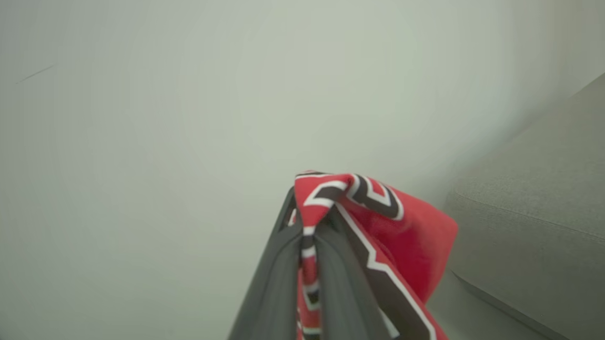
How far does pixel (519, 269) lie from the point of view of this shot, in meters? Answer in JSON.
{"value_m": 0.453}
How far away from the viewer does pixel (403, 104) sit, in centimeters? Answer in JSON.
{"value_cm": 78.4}
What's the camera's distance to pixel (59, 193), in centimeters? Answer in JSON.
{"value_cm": 52.4}
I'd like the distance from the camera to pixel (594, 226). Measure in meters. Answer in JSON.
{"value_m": 0.356}
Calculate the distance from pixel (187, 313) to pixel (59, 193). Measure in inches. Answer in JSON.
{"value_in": 16.1}
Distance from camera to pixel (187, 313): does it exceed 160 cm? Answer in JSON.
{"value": false}
